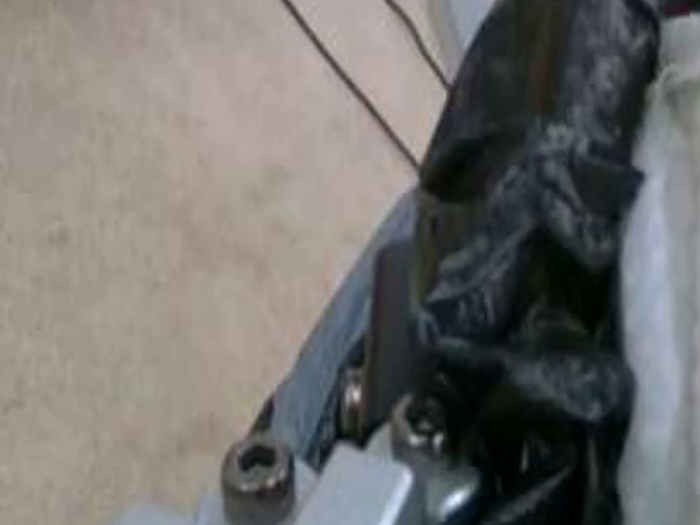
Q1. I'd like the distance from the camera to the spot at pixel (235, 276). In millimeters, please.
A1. 842 millimeters.

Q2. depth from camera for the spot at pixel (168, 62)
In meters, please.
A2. 0.966 meters.

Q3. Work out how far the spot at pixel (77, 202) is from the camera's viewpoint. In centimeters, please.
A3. 79.0 centimeters.

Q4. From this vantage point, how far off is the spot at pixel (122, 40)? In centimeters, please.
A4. 94.6 centimeters.

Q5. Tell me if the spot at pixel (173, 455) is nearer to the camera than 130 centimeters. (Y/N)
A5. Y.

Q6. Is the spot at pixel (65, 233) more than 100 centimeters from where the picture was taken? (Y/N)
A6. N.

